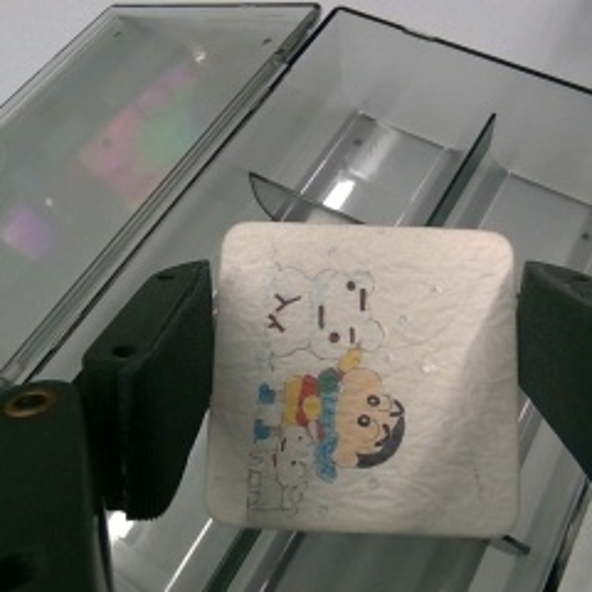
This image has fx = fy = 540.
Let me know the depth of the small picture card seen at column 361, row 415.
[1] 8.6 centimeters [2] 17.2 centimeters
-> [1] 8.6 centimeters
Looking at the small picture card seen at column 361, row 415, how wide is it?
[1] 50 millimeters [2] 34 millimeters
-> [1] 50 millimeters
